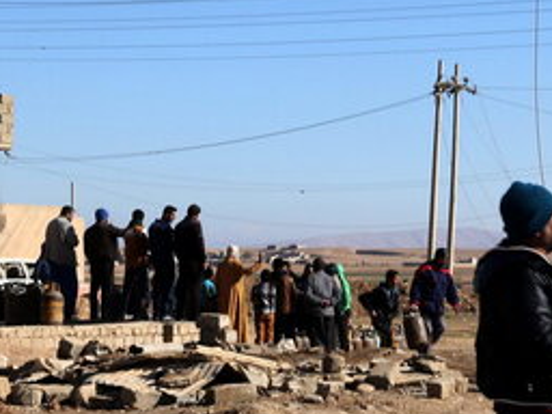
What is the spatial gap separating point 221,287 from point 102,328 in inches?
95.2

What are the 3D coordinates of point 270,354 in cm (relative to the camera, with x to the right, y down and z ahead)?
(-7, 192, 2079)

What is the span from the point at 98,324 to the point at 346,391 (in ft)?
23.6

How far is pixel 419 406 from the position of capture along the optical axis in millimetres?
16472

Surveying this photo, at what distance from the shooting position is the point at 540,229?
6079mm

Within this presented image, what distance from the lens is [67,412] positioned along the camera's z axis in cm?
1512

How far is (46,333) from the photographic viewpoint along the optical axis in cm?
2191

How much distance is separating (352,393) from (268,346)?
657cm

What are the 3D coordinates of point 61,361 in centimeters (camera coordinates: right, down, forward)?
(-257, 187, 1954)

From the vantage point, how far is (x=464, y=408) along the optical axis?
16638mm

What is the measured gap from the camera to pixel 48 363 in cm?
1839

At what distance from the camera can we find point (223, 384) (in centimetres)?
1632

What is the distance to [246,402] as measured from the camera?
14.9m

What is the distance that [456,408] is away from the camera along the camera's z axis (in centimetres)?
1660

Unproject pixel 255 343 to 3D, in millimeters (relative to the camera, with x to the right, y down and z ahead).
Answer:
(-307, 2102, 24524)

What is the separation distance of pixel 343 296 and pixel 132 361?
254 inches

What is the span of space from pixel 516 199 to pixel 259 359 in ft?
43.0
